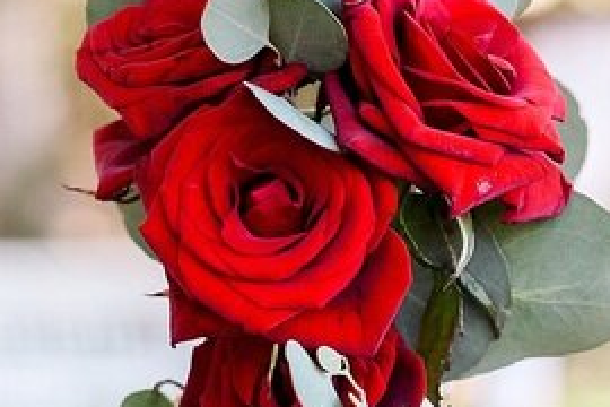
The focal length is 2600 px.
- Quick check: width of the red rose at pixel (272,231)? Answer in a sentence.
- The estimated width of the red rose at pixel (272,231) is 8.5 centimetres.
- camera to the red rose at pixel (272,231) distance pls
Answer in a sentence.
- The red rose at pixel (272,231) is at a depth of 75.7 centimetres.
